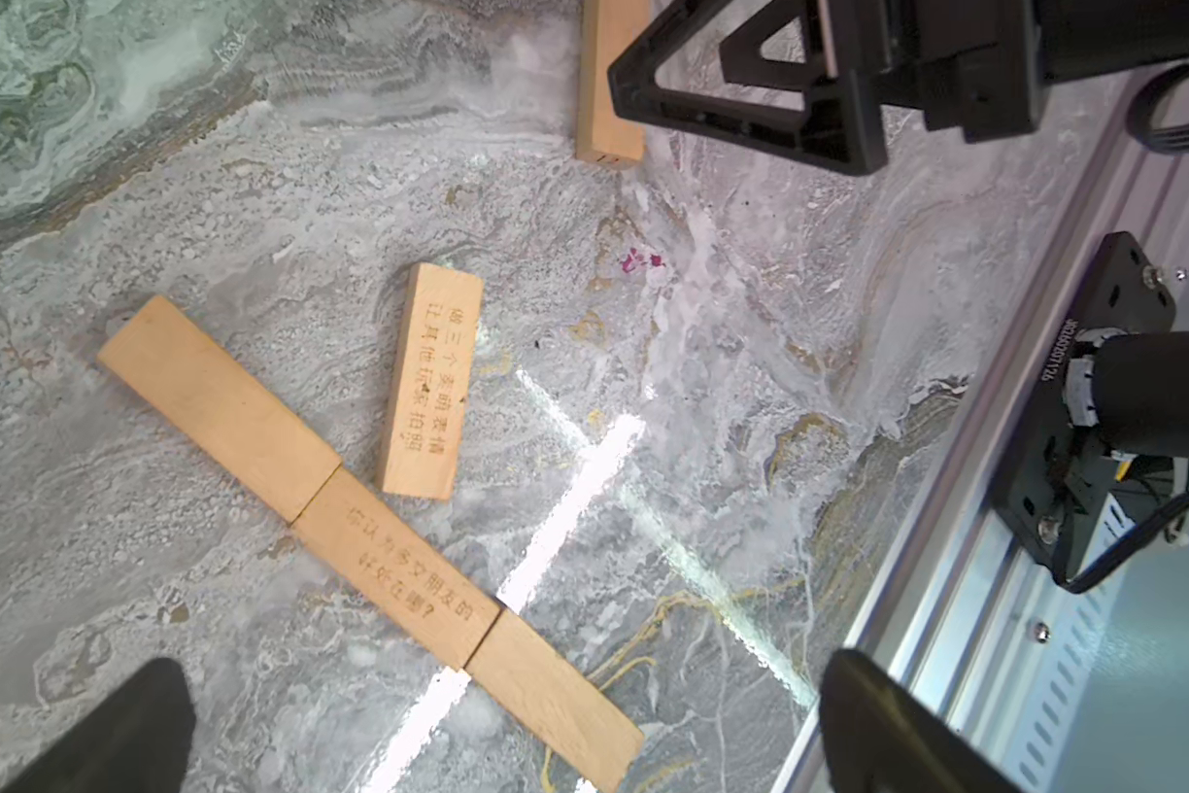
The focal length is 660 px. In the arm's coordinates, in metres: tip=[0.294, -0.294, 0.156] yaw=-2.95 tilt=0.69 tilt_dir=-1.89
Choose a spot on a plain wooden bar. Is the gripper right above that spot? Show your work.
Plain wooden bar: pixel (524, 673)
Where the gripper would land: (359, 527)
Gap right in the picture ≈ 0.058 m
Gap up in the picture ≈ -0.051 m
Picture right, in the arm's axes = (cos(yaw), sin(yaw)) = (cos(-2.95), sin(-2.95)) = (-0.982, -0.190)
Picture up, in the arm's axes = (-sin(yaw), cos(yaw)) = (0.190, -0.982)
Move = gap right · picture right + gap up · picture up = 0.058 · (-0.982, -0.190) + (-0.051) · (0.190, -0.982) = (-0.067, 0.039) m
New position = tip + move = (0.294, -0.294) + (-0.067, 0.039) = (0.227, -0.255) m
Distance to move = √((-0.067)² + 0.039²) = 0.078 m
Lined up (within 0.02 m)? 0.078 ≥ 0.02, so no
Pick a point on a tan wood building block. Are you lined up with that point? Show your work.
Tan wood building block: pixel (426, 406)
Where the gripper would land: (359, 527)
Gap right in the picture ≈ 0.022 m
Gap up in the picture ≈ 0.036 m
Picture right, in the arm's axes = (cos(yaw), sin(yaw)) = (cos(-2.95), sin(-2.95)) = (-0.982, -0.190)
Picture up, in the arm's axes = (-sin(yaw), cos(yaw)) = (0.190, -0.982)
Move = gap right · picture right + gap up · picture up = 0.022 · (-0.982, -0.190) + 0.036 · (0.190, -0.982) = (-0.015, -0.040) m
New position = tip + move = (0.294, -0.294) + (-0.015, -0.040) = (0.279, -0.334) m
Distance to move = √((-0.015)² + (-0.040)²) = 0.043 m
Lined up (within 0.02 m)? 0.043 ≥ 0.02, so no
